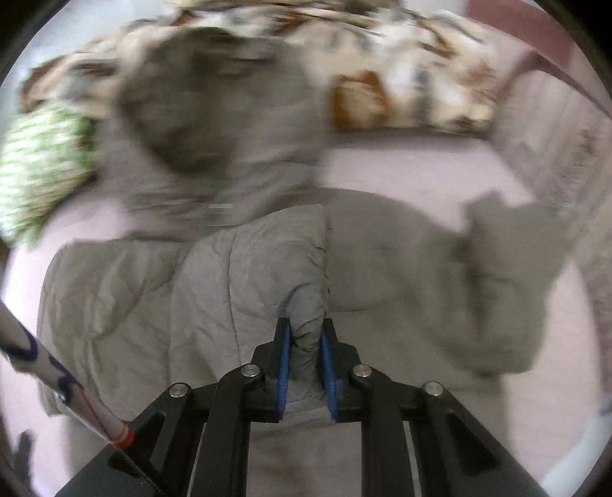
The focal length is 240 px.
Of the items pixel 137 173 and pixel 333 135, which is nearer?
pixel 137 173

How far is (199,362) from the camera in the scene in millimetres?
174

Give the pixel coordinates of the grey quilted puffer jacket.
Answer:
(244, 275)

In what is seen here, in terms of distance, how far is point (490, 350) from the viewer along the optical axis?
148 mm

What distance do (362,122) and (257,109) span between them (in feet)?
0.669

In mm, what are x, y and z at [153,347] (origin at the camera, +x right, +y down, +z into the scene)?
(-141, 79, 181)

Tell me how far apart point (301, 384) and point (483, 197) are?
9.61 inches

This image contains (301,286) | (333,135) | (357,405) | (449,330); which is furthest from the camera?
(333,135)

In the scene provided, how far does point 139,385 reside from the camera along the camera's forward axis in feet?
0.529

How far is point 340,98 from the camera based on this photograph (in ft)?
1.005

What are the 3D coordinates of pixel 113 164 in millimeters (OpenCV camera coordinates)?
(-232, -123, 200)

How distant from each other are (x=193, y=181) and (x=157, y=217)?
64 millimetres

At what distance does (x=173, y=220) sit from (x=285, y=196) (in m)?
0.129

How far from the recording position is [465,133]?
358 millimetres

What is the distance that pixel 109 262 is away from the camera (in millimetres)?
219

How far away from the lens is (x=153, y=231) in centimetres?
23.2

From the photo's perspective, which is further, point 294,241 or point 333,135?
point 333,135

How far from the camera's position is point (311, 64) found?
0.277m
